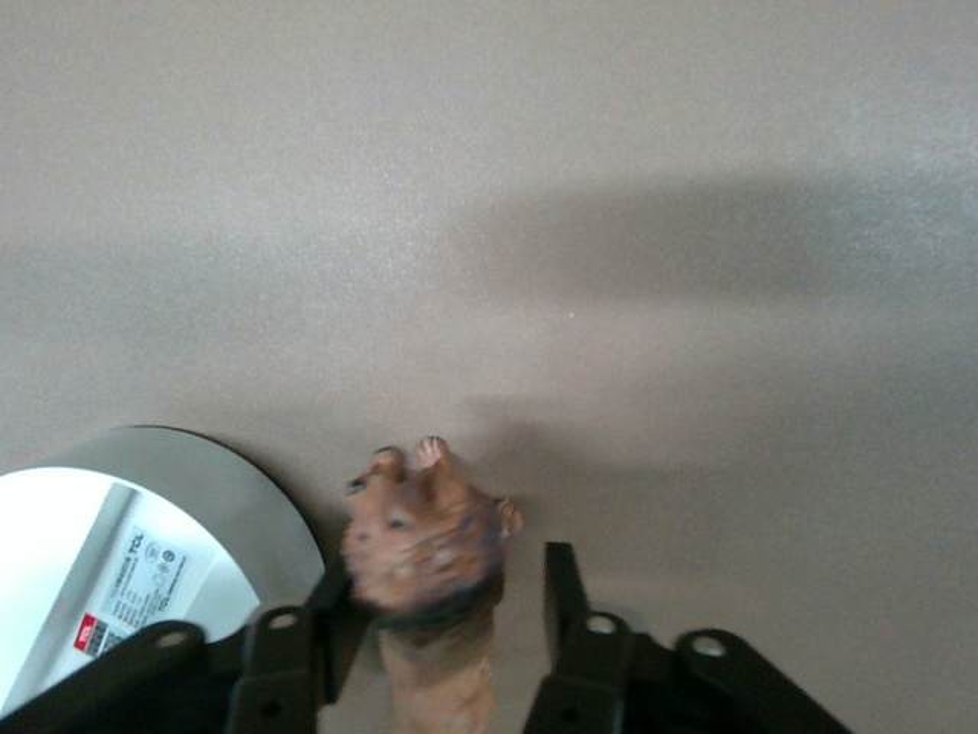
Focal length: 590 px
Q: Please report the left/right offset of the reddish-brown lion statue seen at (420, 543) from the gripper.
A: 0.4 centimeters left.
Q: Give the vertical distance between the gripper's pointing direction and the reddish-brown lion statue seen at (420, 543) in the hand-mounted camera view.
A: 3.3 centimeters up.
